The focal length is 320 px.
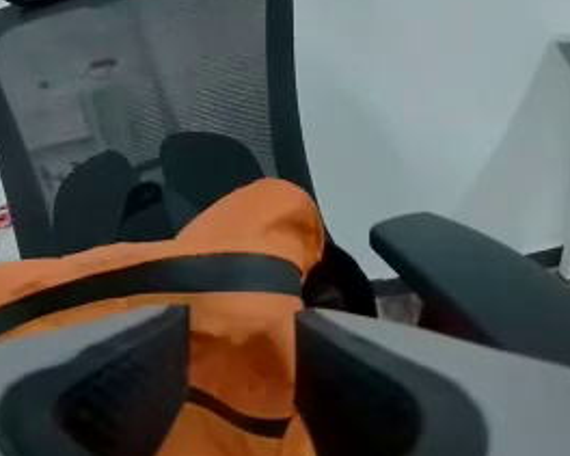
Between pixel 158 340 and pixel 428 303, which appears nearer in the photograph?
pixel 158 340

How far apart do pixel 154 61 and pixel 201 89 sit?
86 mm

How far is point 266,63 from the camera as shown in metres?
0.426

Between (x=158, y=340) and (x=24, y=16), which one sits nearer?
(x=158, y=340)

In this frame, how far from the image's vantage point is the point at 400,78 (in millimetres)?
774

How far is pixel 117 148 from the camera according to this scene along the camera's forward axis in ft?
1.376

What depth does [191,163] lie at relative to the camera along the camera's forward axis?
42.8 cm

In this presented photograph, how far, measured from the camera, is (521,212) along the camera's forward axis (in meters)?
0.947

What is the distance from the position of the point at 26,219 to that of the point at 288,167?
1.312ft

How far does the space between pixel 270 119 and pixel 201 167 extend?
0.118 meters

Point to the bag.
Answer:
(188, 253)

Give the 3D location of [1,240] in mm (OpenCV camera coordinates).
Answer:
(-1040, 103, 966)

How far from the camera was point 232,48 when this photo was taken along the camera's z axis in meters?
0.417

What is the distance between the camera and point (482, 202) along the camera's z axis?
0.937 metres

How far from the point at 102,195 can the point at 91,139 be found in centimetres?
8.9

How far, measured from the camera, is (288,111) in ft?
1.428

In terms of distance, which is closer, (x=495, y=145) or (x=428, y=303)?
(x=428, y=303)

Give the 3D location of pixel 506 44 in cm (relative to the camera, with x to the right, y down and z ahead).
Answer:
(60.1, -44.2, 70.0)
